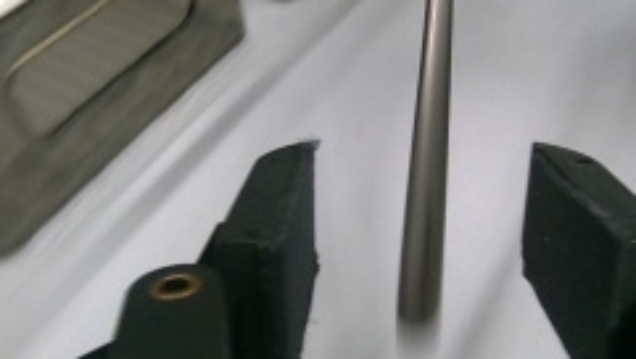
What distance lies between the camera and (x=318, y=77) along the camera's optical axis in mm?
262

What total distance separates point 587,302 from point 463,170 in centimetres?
15.1

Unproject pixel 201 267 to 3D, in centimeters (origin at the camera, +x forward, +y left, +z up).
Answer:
(7.5, 1.4, -1.1)

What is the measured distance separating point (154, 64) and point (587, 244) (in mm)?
197

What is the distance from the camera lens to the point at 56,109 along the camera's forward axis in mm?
204

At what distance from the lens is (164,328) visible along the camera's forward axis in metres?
0.07

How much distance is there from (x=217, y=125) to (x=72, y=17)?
7.3 centimetres

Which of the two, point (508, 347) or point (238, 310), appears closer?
point (238, 310)

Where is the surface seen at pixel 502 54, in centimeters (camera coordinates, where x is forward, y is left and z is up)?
(26.5, -8.9, 6.0)

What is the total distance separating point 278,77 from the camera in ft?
0.86

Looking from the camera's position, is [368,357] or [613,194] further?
[368,357]

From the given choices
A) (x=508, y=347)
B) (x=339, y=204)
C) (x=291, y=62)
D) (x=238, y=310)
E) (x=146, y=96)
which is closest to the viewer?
(x=238, y=310)

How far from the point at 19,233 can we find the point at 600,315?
0.20m

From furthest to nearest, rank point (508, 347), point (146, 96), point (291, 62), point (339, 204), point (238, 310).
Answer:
point (291, 62)
point (146, 96)
point (339, 204)
point (508, 347)
point (238, 310)

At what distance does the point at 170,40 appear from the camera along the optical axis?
9.33 inches

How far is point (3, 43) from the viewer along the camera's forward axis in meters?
0.17

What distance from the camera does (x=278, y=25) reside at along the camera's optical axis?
0.29 m

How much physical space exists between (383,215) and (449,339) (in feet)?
0.17

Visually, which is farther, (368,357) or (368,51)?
(368,51)

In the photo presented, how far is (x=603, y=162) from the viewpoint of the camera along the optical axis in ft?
0.73

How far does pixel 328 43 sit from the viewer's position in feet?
0.91

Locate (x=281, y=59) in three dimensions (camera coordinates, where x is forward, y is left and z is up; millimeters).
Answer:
(271, 17, 57)

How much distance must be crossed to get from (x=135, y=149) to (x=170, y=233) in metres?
0.05
